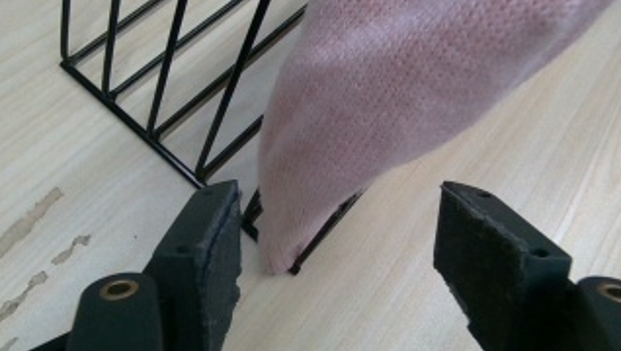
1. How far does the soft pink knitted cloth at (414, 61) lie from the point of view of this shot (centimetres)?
It's about 8.3 centimetres away.
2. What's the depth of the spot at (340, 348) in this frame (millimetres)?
Around 191 millimetres.
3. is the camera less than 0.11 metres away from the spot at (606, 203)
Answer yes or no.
no
